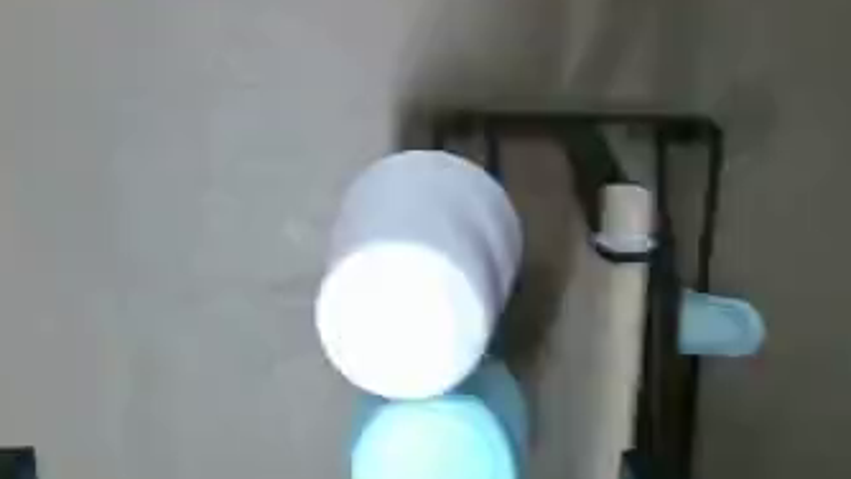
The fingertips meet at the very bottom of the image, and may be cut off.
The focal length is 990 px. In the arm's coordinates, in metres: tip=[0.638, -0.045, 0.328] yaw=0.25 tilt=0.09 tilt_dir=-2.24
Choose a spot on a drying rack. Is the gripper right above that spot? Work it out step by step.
Drying rack: pixel (475, 131)
Spot straight below the gripper: (413, 182)
Offset right in the picture: about 0.022 m
Offset up in the picture: about -0.002 m
Picture right, in the arm's axes = (cos(yaw), sin(yaw)) = (cos(0.25), sin(0.25)) = (0.969, 0.247)
Picture up, in the arm's axes = (-sin(yaw), cos(yaw)) = (-0.247, 0.969)
Move = offset right * picture right + offset up * picture up = 0.022 * (0.969, 0.247) + (-0.002) * (-0.247, 0.969) = (0.022, 0.003) m
Goal = tip + move = (0.638, -0.045) + (0.022, 0.003) = (0.660, -0.042) m
Length of the move = sqrt(0.022^2 + 0.003^2) = 0.022 m
Lined up (within 0.02 m)? 0.022 >= 0.02, so no
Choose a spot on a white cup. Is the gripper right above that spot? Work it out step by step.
White cup: pixel (424, 238)
Spot straight below the gripper: (413, 182)
Offset right in the picture: about 0.005 m
Offset up in the picture: about -0.012 m
Picture right, in the arm's axes = (cos(yaw), sin(yaw)) = (cos(0.25), sin(0.25)) = (0.969, 0.247)
Picture up, in the arm's axes = (-sin(yaw), cos(yaw)) = (-0.247, 0.969)
Move = offset right * picture right + offset up * picture up = 0.005 * (0.969, 0.247) + (-0.012) * (-0.247, 0.969) = (0.008, -0.010) m
Goal = tip + move = (0.638, -0.045) + (0.008, -0.010) = (0.646, -0.055) m
Length of the move = sqrt(0.008^2 + (-0.010)^2) = 0.013 m
Lined up (within 0.02 m)? 0.013 < 0.02, so yes
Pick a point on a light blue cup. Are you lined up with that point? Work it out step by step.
Light blue cup: pixel (436, 462)
Spot straight below the gripper: (413, 182)
Offset right in the picture: about 0.010 m
Offset up in the picture: about -0.087 m
Picture right, in the arm's axes = (cos(yaw), sin(yaw)) = (cos(0.25), sin(0.25)) = (0.969, 0.247)
Picture up, in the arm's axes = (-sin(yaw), cos(yaw)) = (-0.247, 0.969)
Move = offset right * picture right + offset up * picture up = 0.010 * (0.969, 0.247) + (-0.087) * (-0.247, 0.969) = (0.031, -0.082) m
Goal = tip + move = (0.638, -0.045) + (0.031, -0.082) = (0.669, -0.127) m
Length of the move = sqrt(0.031^2 + (-0.082)^2) = 0.088 m
Lined up (within 0.02 m)? 0.088 >= 0.02, so no
